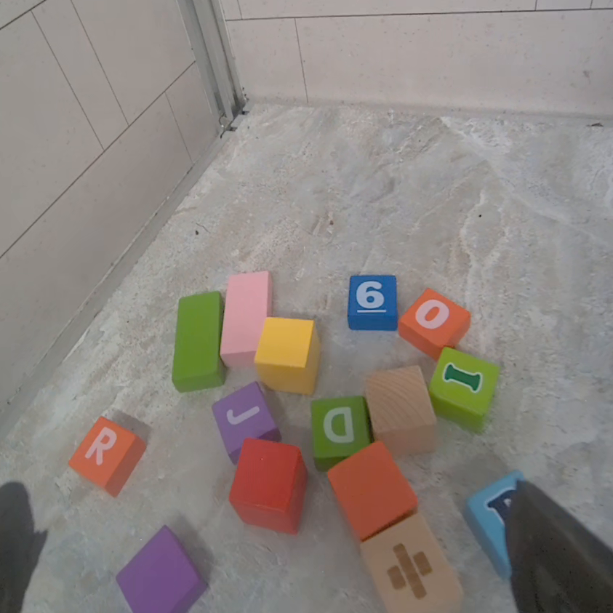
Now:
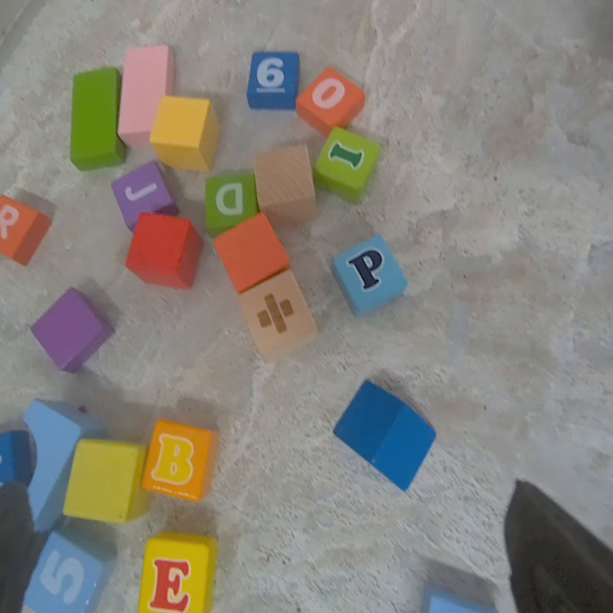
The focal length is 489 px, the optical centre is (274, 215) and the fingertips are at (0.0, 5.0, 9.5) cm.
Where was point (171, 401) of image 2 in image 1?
out of view
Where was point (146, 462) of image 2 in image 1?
out of view
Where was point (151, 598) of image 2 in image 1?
out of view
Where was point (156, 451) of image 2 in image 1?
out of view
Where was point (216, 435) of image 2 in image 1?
out of view
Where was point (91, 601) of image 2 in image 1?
out of view
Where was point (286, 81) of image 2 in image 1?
[386, 302]
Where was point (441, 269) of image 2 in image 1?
[602, 518]
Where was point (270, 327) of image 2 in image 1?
[405, 590]
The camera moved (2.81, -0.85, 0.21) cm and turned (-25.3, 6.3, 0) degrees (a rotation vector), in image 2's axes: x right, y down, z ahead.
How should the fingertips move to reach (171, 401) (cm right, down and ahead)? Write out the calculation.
Match in image 1: out of view, so can't triangulate
Depth ≈ 24.9 cm
Right of the camera ≈ -5.2 cm
Down from the camera ≈ 8.9 cm
Offset = (right, down, depth) - fingertips = (-5.2, 8.9, 24.9) - (0.0, 5.0, 9.5) = (-5.2, 3.9, 15.4) cm
Between the fingers? no
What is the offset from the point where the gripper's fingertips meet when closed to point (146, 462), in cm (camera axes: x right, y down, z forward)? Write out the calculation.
Match in image 1: out of view, so can't triangulate
Depth ≈ 22.7 cm
Right of the camera ≈ -5.9 cm
Down from the camera ≈ 10.7 cm
Offset = (right, down, depth) - fingertips = (-5.9, 10.7, 22.7) - (0.0, 5.0, 9.5) = (-5.9, 5.7, 13.2) cm
Between the fingers? no
